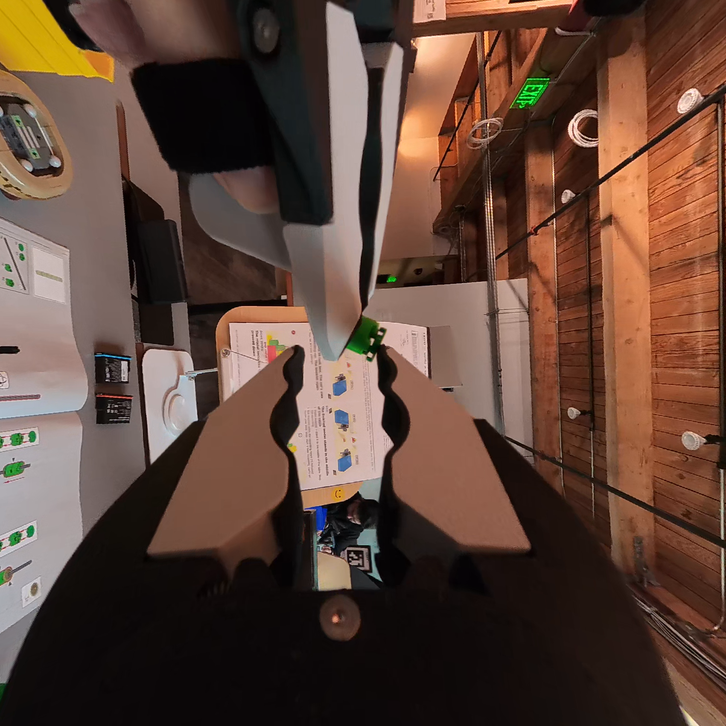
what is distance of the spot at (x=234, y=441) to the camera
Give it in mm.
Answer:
~84 millimetres
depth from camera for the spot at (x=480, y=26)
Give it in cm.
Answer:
~299.4 centimetres
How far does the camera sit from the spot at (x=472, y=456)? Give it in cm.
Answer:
~8.3 centimetres
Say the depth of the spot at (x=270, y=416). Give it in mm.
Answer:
~93 millimetres
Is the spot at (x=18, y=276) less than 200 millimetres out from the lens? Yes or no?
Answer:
no
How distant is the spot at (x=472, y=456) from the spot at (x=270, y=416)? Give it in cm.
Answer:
~5.3 centimetres
